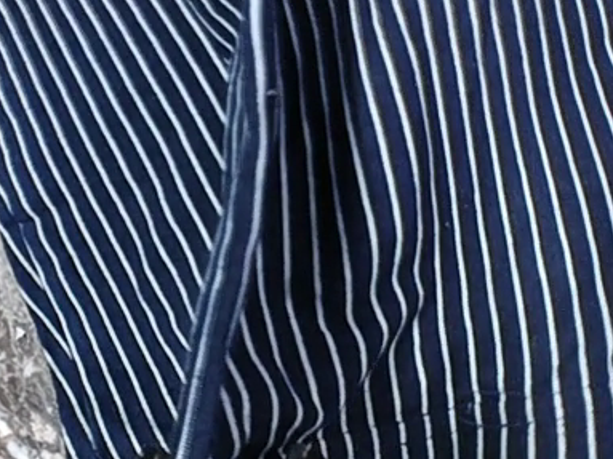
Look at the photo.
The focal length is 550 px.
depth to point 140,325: 14.2 cm
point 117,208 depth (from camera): 14.6 cm
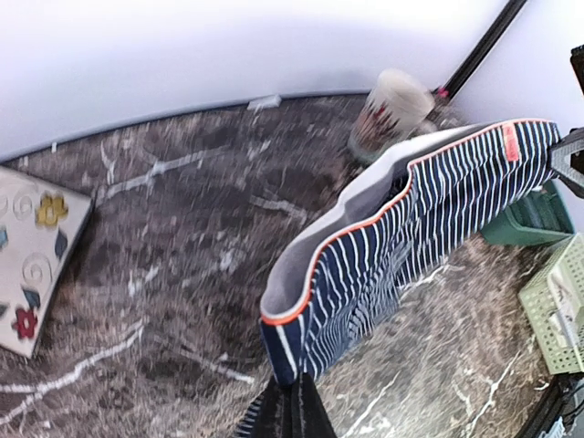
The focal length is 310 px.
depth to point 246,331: 33.3 cm
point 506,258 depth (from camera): 50.6 cm
